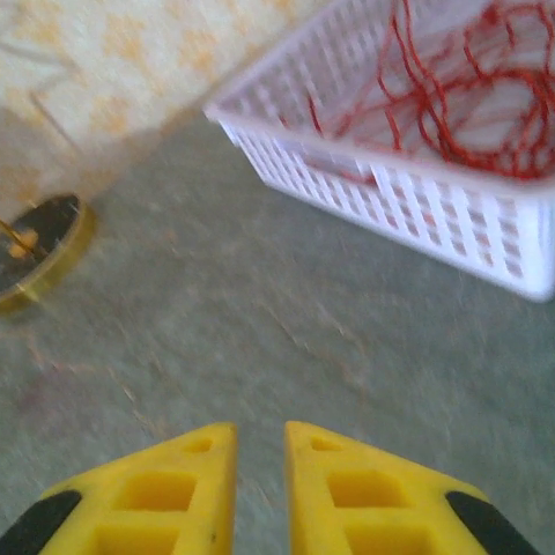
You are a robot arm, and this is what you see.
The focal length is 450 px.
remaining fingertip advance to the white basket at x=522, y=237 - 0.110 metres
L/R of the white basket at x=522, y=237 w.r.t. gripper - Right
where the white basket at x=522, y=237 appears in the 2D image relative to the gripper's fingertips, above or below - Above
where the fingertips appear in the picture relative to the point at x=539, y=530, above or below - Above
